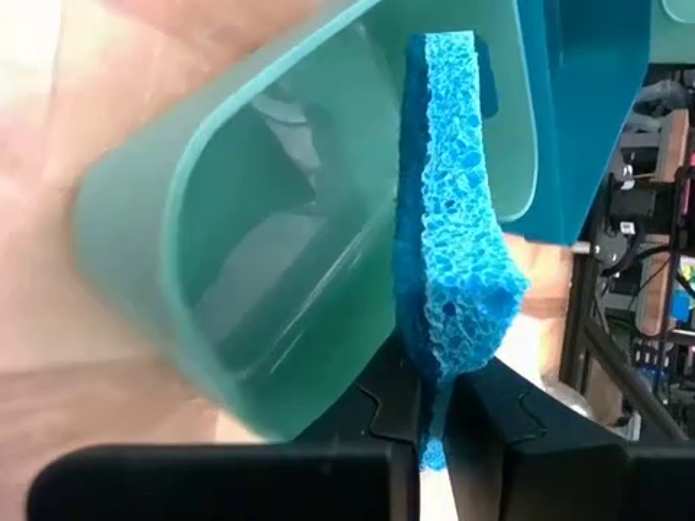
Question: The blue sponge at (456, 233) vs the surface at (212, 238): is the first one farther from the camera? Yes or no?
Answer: No

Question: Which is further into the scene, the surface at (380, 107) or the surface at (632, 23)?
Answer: The surface at (632, 23)

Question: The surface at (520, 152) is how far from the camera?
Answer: 18.6 cm

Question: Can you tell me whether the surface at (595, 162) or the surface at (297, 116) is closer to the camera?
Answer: The surface at (297, 116)

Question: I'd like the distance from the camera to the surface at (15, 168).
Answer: 10.9 cm

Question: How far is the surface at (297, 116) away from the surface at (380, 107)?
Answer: 4.8 cm

